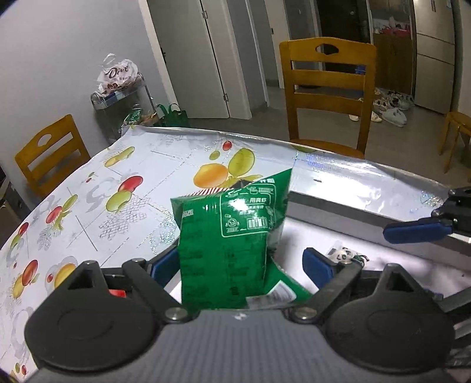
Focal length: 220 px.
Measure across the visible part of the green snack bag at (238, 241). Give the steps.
True size ≈ 7.0 cm
Edges: (178, 248), (279, 237)
Size in pixels = √((279 − 178)² + (248 − 237)²) = 102 px
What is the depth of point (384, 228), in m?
0.154
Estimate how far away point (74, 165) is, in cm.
98.8
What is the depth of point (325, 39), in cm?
67.6
